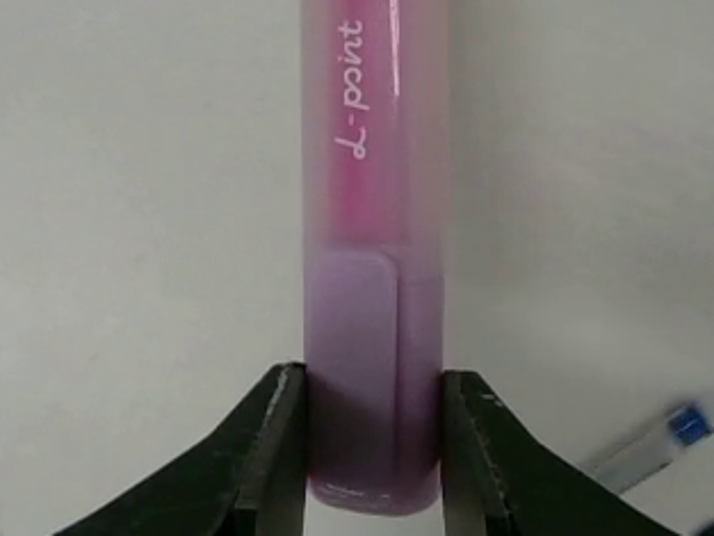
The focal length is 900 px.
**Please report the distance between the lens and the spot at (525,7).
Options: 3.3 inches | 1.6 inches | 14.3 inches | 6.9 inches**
6.9 inches

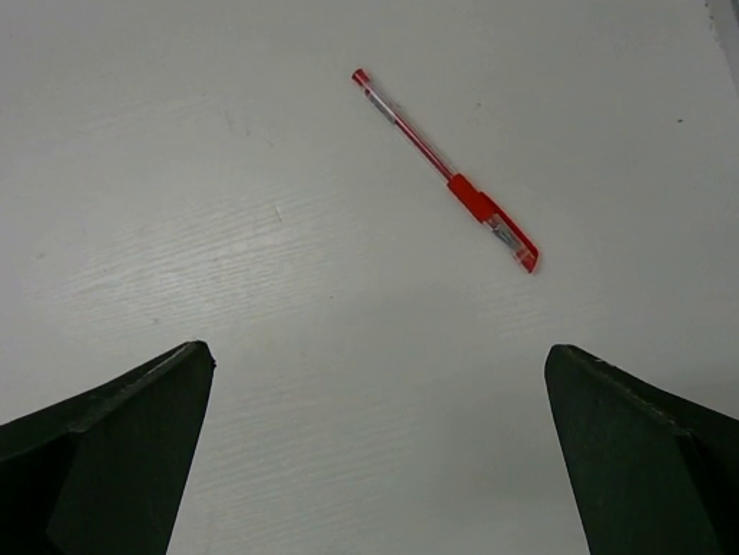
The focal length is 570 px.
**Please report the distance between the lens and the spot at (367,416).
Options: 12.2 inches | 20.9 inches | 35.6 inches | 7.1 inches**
12.2 inches

